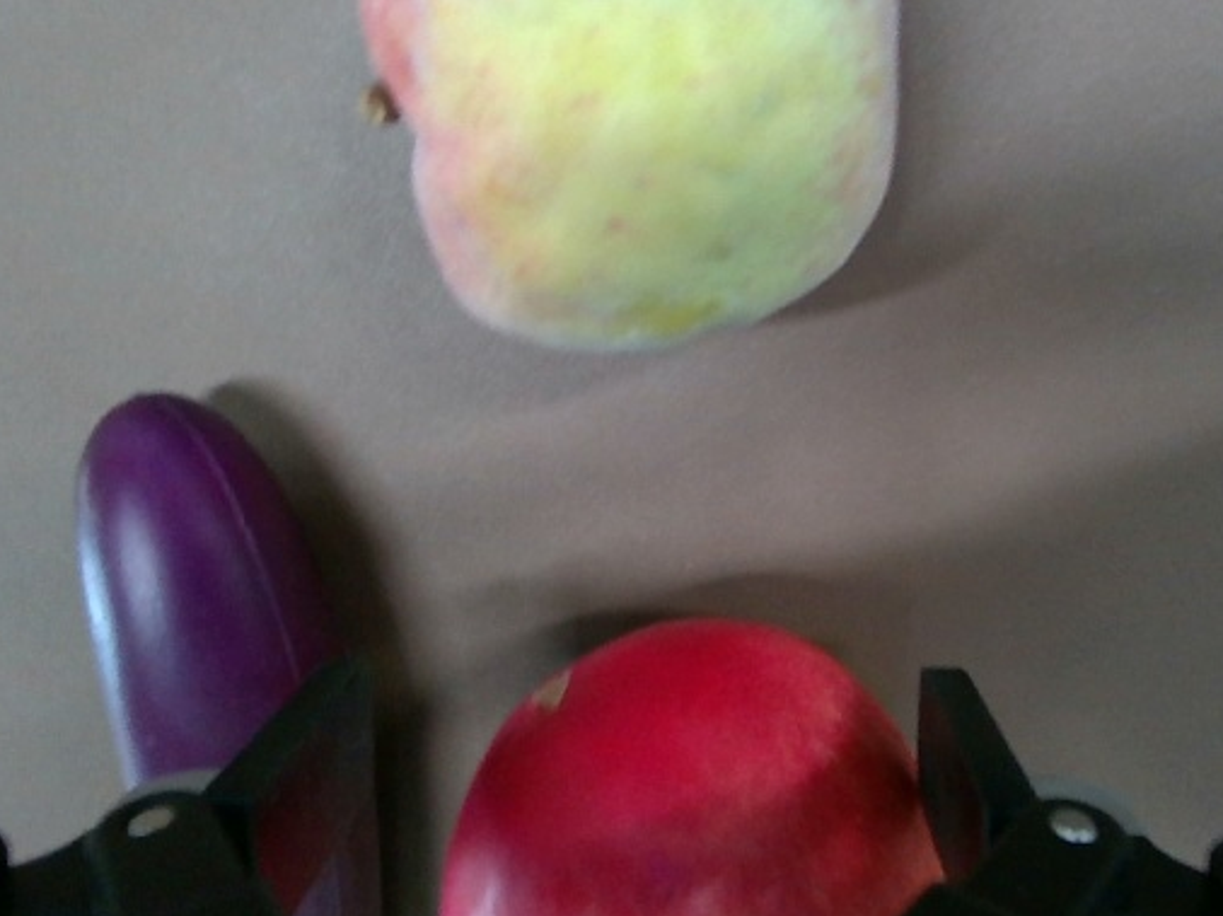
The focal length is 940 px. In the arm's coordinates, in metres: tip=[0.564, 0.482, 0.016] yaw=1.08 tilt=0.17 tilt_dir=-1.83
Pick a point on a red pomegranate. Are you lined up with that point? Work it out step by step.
Red pomegranate: pixel (682, 781)
Where the gripper would land: (652, 689)
Error right in the picture: about 0.012 m
Error up in the picture: about 0.004 m
Picture right, in the arm's axes = (cos(yaw), sin(yaw)) = (cos(1.08), sin(1.08)) = (0.471, 0.882)
Picture up, in the arm's axes = (-sin(yaw), cos(yaw)) = (-0.882, 0.471)
Move = error right * picture right + error up * picture up = 0.012 * (0.471, 0.882) + 0.004 * (-0.882, 0.471) = (0.002, 0.012) m
Target = tip + move = (0.564, 0.482) + (0.002, 0.012) = (0.566, 0.494) m
Distance to move = sqrt(0.002^2 + 0.012^2) = 0.012 m
Lined up (within 0.02 m)? 0.012 < 0.02, so yes
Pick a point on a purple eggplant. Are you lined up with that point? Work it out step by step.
Purple eggplant: pixel (192, 564)
Where the gripper would land: (652, 689)
Error right in the picture: about -0.080 m
Error up in the picture: about 0.023 m
Picture right, in the arm's axes = (cos(yaw), sin(yaw)) = (cos(1.08), sin(1.08)) = (0.471, 0.882)
Picture up, in the arm's axes = (-sin(yaw), cos(yaw)) = (-0.882, 0.471)
Move = error right * picture right + error up * picture up = -0.080 * (0.471, 0.882) + 0.023 * (-0.882, 0.471) = (-0.058, -0.060) m
Target = tip + move = (0.564, 0.482) + (-0.058, -0.060) = (0.506, 0.422) m
Distance to move = sqrt((-0.058)^2 + (-0.060)^2) = 0.083 m
Lined up (within 0.02 m)? 0.083 >= 0.02, so no
